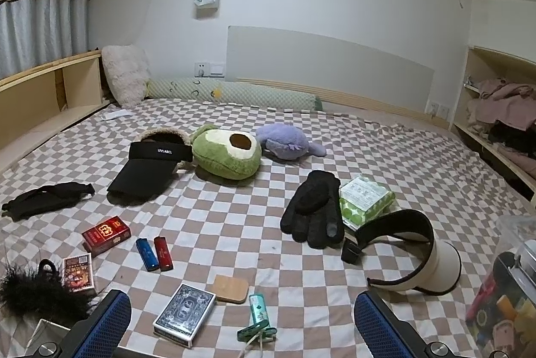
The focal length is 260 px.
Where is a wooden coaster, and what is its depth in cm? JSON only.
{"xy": [231, 288], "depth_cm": 39.2}
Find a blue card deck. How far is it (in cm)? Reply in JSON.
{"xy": [184, 314], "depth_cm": 33.7}
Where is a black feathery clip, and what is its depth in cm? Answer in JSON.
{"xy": [37, 294], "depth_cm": 27.7}
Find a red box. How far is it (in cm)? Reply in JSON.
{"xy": [106, 235], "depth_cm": 44.2}
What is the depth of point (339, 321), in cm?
34.9
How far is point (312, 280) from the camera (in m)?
0.414
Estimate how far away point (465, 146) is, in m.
1.008
